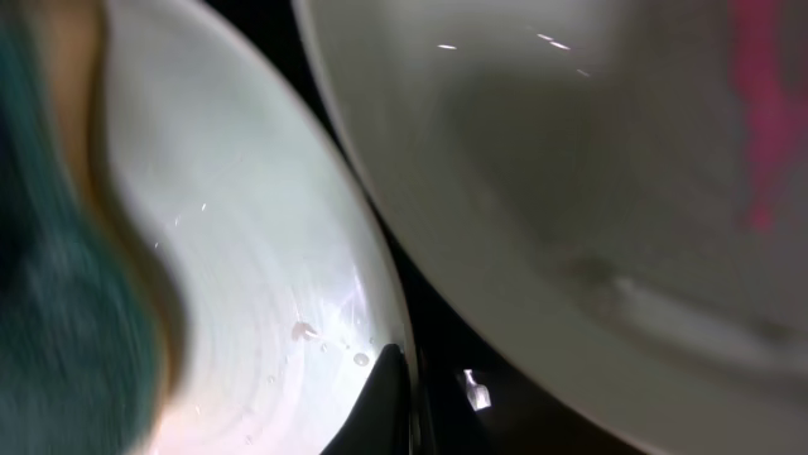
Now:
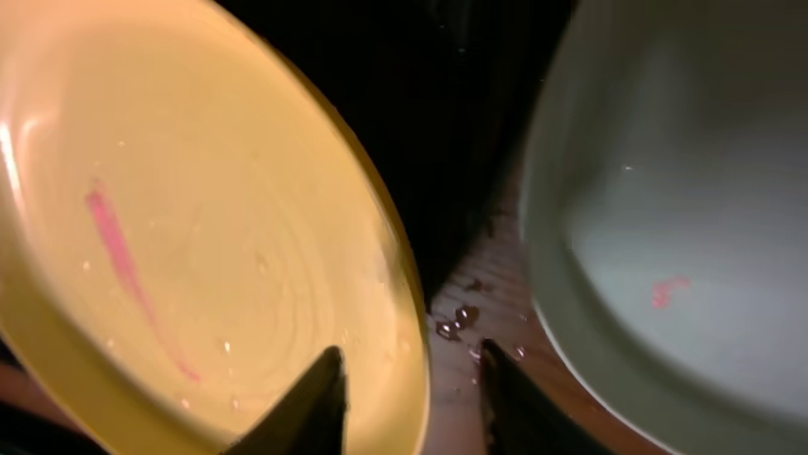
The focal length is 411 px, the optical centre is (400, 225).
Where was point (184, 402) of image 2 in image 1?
out of view
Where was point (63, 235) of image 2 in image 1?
out of view
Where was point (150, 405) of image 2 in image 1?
out of view
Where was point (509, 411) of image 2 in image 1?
on the gripper
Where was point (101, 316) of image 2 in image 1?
out of view
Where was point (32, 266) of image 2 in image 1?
out of view
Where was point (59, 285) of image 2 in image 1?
out of view
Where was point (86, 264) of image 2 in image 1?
out of view
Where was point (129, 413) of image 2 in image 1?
out of view
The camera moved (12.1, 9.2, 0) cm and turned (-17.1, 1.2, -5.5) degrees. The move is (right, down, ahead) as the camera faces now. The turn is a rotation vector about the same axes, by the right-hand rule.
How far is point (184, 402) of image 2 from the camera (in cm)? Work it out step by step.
In image 1: out of view, so can't triangulate
Estimated depth ~ 19.5 cm
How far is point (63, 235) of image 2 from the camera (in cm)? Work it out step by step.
In image 1: out of view, so can't triangulate
Estimated depth ~ 16.4 cm
